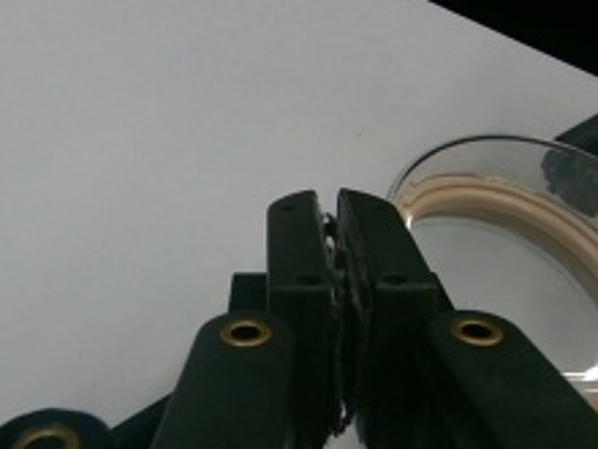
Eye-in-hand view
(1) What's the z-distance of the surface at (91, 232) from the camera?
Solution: Approx. 24.1 centimetres
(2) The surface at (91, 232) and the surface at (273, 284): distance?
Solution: Approx. 17.6 centimetres
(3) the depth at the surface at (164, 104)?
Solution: Approx. 30.9 centimetres
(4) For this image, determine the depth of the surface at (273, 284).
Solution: Approx. 8.6 centimetres
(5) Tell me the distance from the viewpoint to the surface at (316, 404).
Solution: Approx. 8.4 centimetres
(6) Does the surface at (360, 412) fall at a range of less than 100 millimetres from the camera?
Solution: Yes
